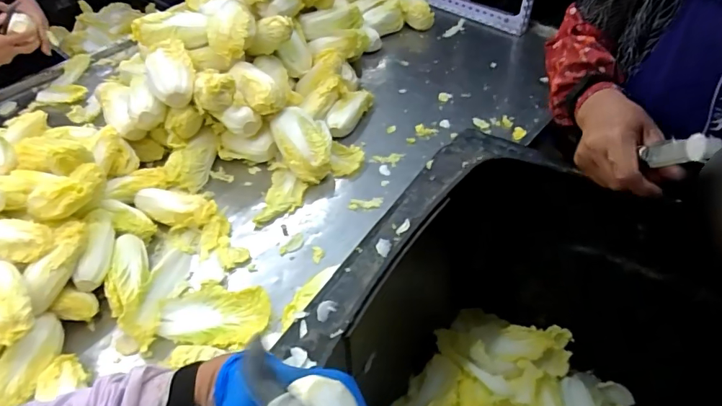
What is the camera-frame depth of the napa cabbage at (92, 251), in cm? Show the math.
Edge pixels: (106, 210), (86, 292)
Actual span parallel to the image plane ≈ 13.3 cm
Apparent span = √((106 - 86)² + (292 - 210)²) = 84 px
Focal length ≈ 460 px
Depth = focal length × actual span / apparent span = 460 × 13.3 / 84 = 72.8 cm
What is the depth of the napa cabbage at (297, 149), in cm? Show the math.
Edge pixels: (301, 108), (301, 180)
Actual span parallel to the image plane ≈ 14.1 cm
Apparent span = 180 - 108 = 72 px
Depth = focal length × actual span / apparent span = 460 × 14.1 / 72 = 90.1 cm
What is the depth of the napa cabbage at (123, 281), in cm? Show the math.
Edge pixels: (138, 236), (116, 319)
Actual span parallel to the image plane ≈ 13.3 cm
Apparent span = √((138 - 116)² + (319 - 236)²) = 86 px
Depth = focal length × actual span / apparent span = 460 × 13.3 / 86 = 71.1 cm
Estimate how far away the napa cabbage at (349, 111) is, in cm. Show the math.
Edge pixels: (366, 91), (332, 137)
Actual span parallel to the image plane ≈ 12.9 cm
Apparent span = √((366 - 332)² + (137 - 91)²) = 57 px
Depth = focal length × actual span / apparent span = 460 × 12.9 / 57 = 104.1 cm
